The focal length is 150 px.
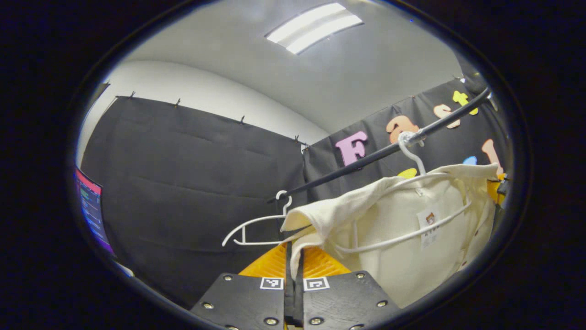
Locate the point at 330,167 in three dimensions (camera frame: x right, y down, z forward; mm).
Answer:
(311, 13, 1170)

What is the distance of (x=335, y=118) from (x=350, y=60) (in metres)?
1.32

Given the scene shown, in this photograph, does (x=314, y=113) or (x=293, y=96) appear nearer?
(x=293, y=96)

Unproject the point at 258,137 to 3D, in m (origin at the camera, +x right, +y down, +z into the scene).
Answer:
(-0.308, -0.293, 1.264)

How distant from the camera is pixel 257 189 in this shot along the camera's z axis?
3.261ft

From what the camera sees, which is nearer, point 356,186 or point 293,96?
point 356,186

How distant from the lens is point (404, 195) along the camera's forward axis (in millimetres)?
161

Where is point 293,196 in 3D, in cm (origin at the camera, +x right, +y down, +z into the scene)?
(0.3, 26.5, 110.9)

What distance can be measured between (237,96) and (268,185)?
1.40 meters

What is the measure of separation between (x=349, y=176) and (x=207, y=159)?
1.00m

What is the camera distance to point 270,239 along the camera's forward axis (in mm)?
838

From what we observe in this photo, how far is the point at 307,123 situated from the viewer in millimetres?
2420

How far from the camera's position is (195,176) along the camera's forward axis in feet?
2.47

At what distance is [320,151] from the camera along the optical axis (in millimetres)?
1343

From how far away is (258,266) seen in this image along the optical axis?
0.265ft

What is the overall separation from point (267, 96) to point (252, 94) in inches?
11.53

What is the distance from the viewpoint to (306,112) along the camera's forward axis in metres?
2.52

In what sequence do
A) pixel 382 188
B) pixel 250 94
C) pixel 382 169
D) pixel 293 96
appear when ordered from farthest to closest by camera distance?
pixel 293 96 → pixel 250 94 → pixel 382 169 → pixel 382 188

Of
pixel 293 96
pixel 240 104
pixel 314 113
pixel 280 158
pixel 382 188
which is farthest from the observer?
pixel 314 113

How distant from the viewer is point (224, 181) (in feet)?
2.86

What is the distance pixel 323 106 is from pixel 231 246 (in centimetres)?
256.8

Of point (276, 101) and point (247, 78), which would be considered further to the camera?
point (276, 101)

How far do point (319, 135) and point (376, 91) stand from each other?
4.665ft
